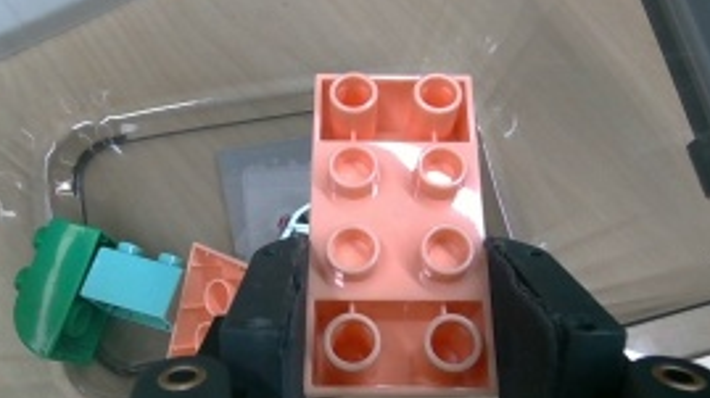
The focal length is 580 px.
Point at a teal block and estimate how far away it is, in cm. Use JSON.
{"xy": [128, 288], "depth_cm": 19.8}
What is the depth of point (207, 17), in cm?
27.1
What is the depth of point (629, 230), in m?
0.265
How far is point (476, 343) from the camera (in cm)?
9.8
